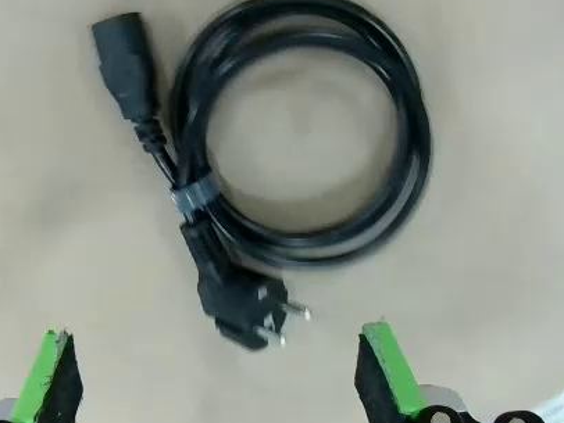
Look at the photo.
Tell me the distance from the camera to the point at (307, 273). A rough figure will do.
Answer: 264 mm, roughly.
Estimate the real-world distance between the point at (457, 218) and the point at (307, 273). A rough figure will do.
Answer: Around 88 mm, point to point.
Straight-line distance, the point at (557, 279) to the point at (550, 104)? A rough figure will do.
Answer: I'd say 115 mm.
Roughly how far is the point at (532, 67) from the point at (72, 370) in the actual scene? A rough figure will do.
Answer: Approximately 260 mm.
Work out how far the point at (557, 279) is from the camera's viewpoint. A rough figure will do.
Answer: 296 mm from the camera.
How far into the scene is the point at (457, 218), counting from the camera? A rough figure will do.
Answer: Close to 268 mm.
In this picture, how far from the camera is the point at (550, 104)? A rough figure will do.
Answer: 255 mm or so.
